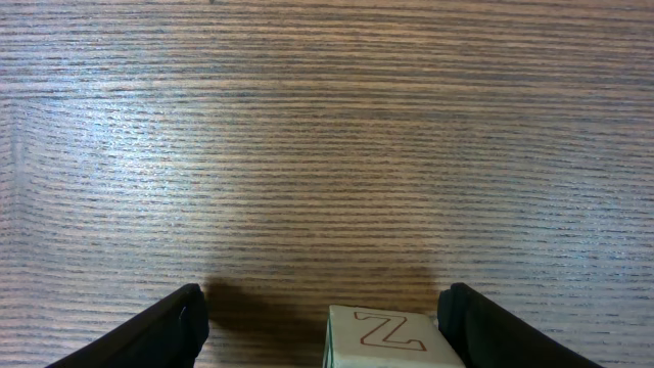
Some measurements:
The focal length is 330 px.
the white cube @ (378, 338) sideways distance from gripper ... 1.3 centimetres to the right
